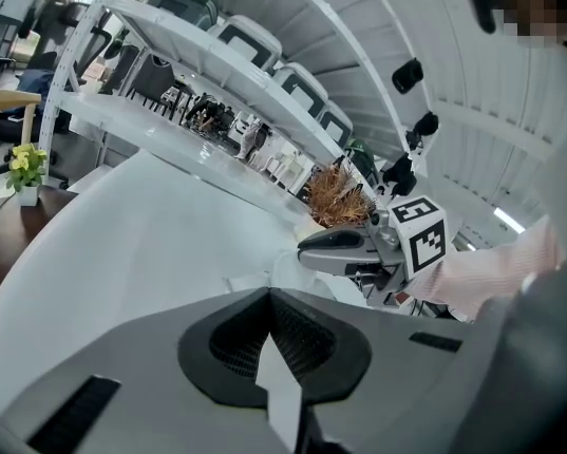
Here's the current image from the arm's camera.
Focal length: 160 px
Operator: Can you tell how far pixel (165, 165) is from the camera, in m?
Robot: 0.312
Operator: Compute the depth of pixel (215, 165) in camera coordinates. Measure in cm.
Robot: 59.4
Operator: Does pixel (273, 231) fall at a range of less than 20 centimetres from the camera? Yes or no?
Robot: no
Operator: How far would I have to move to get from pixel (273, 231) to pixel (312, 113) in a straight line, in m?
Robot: 0.631
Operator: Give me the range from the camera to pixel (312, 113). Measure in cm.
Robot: 66.4
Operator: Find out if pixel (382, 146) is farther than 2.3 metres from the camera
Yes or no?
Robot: no
